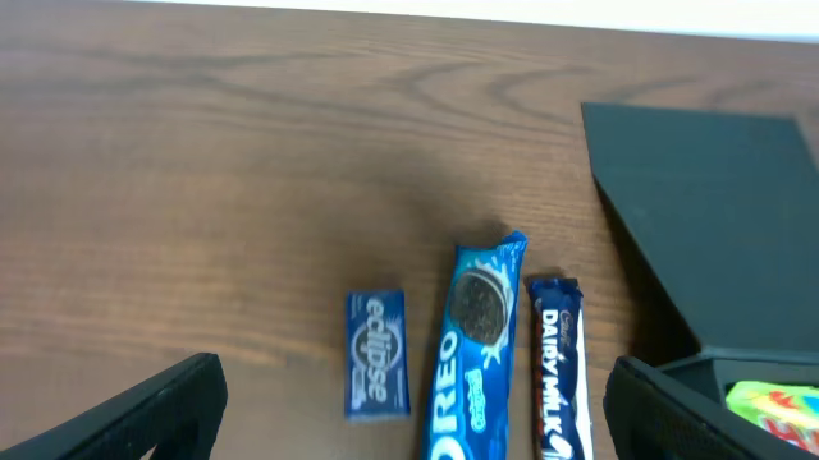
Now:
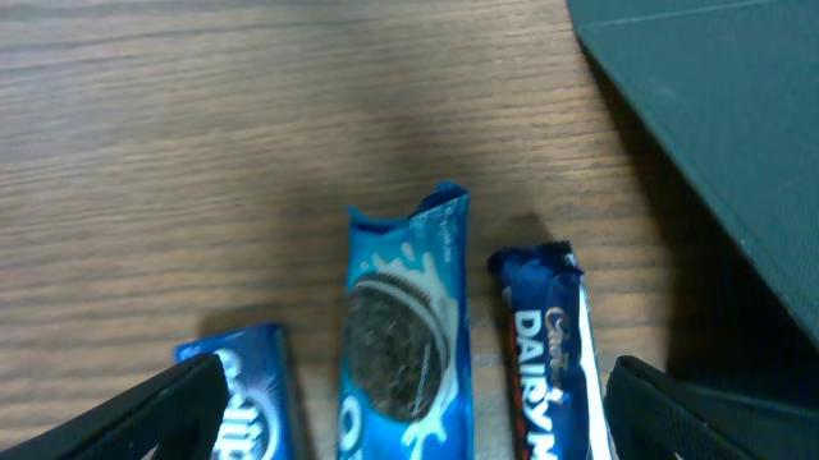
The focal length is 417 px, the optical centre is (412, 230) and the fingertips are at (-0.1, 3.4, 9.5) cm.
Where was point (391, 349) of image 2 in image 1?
[480, 307]
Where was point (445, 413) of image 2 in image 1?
[501, 350]
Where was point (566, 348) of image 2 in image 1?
[569, 334]
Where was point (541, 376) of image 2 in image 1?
[555, 345]
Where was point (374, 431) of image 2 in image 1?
[465, 347]
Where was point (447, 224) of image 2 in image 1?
[514, 253]
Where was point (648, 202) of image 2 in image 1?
[623, 272]
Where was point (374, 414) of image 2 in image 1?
[466, 339]
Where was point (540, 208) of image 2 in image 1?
[561, 264]
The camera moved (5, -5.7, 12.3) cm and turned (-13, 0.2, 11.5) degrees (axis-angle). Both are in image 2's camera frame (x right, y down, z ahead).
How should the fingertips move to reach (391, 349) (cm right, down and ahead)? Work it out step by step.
Same point in image 1: (480, 307)
Lens distortion: small
Corrected for the turn = (480, 307) rotated by (13, -0.2, -11.5) degrees = (482, 197)
Parallax in y = 197 - 349 = -152 px
Pixels from centre = 197 - 230 = -33 px
Depth = (focal length × move down - pixels from centre × move ahead) / parallax = (417 × (-5.7) - (-33) × 12.3) / (-152) = (-2376.9 - (-405.9)) / (-152) = -1971 / (-152) = 13.0 cm
Right of the camera = (x - centre x) × depth / focal length = (391 - 412) × 13.0 / 417 = -0.7 cm
Down from the camera = (y - centre y) × depth / focal length = (349 - 230) × 13.0 / 417 = 3.7 cm
From the fingertips = (right, down, depth) - fingertips = (-0.7, 3.7, 13.0) - (-0.1, 3.4, 9.5) = (-0.6, 0.3, 3.5) cm
Between the fingers? no
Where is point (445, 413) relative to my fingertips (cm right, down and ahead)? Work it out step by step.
Same point in image 1: (501, 350)
Lens distortion: small
Corrected for the turn = (501, 350) rotated by (13, -0.2, -11.5) degrees = (509, 234)
Parallax in y = 234 - 413 = -179 px
Pixels from centre = 234 - 230 = 4 px
Depth = (focal length × move down - pixels from centre × move ahead) / parallax = (417 × (-5.7) - 4 × 12.3) / (-179) = (-2376.9 - 49.2) / (-179) = -2426.1 / (-179) = 13.6 cm
Right of the camera = (x - centre x) × depth / focal length = (445 - 412) × 13.6 / 417 = 1.1 cm
Down from the camera = (y - centre y) × depth / focal length = (413 - 230) × 13.6 / 417 = 6.0 cm
From the fingertips = (right, down, depth) - fingertips = (1.1, 6.0, 13.6) - (-0.1, 3.4, 9.5) = (1.2, 2.6, 4.1) cm
Between the fingers? no
